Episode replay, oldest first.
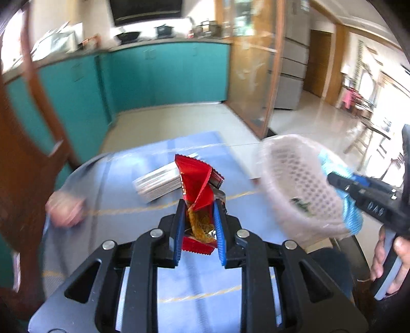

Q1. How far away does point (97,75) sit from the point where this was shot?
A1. Roughly 919 millimeters

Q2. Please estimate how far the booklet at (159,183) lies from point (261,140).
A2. Roughly 1140 millimeters

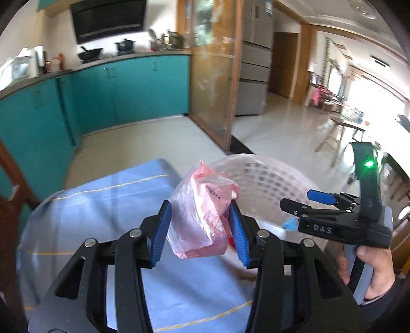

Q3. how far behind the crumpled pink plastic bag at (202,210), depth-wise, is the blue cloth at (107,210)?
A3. Roughly 172 millimeters

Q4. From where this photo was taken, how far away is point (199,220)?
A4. Roughly 99 millimeters

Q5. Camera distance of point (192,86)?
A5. Roughly 1580 millimeters

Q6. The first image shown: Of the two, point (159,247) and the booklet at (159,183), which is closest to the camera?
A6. Point (159,247)

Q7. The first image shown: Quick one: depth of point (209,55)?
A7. Roughly 1369 millimeters

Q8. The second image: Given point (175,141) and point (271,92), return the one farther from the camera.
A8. Point (271,92)

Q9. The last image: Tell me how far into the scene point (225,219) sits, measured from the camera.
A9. Roughly 105 millimeters

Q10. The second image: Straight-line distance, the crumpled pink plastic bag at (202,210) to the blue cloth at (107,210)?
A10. Roughly 261 millimeters

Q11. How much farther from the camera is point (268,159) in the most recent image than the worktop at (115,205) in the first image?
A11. 96 millimeters

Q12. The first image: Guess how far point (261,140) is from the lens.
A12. Roughly 1210 millimeters

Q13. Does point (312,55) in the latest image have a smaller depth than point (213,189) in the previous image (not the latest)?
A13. No

